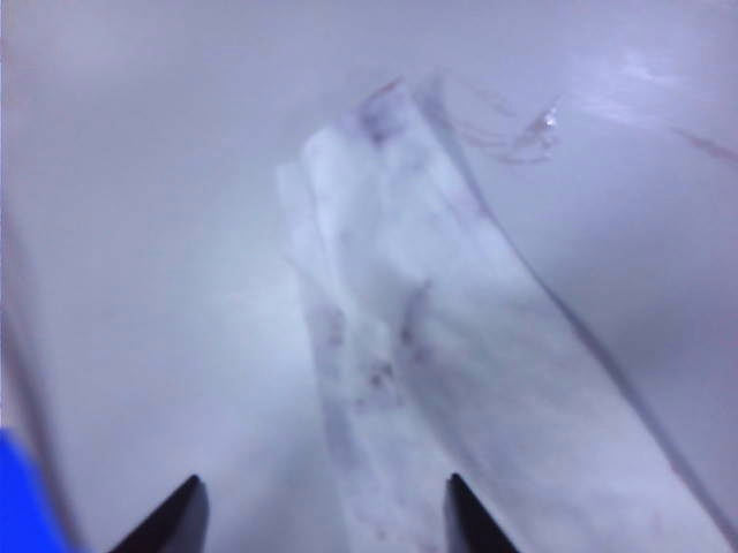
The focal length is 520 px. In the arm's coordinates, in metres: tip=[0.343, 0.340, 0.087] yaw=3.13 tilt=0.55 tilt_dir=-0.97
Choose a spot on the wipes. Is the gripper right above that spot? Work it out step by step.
Wipes: pixel (428, 347)
Going straight down, the gripper lands at: (420, 380)
Error right in the picture: about 0.002 m
Error up in the picture: about 0.010 m
Picture right, in the arm's axes = (cos(yaw), sin(yaw)) = (cos(3.13), sin(3.13)) = (-1.000, 0.012)
Picture up, in the arm's axes = (-sin(yaw), cos(yaw)) = (-0.012, -1.000)
Move = error right * picture right + error up * picture up = 0.002 * (-1.000, 0.012) + 0.010 * (-0.012, -1.000) = (-0.002, -0.010) m
New position = tip + move = (0.343, 0.340) + (-0.002, -0.010) = (0.341, 0.330) m
Distance to move = sqrt((-0.002)^2 + (-0.010)^2) = 0.010 m
Lined up (within 0.02 m)? 0.010 < 0.02, so yes
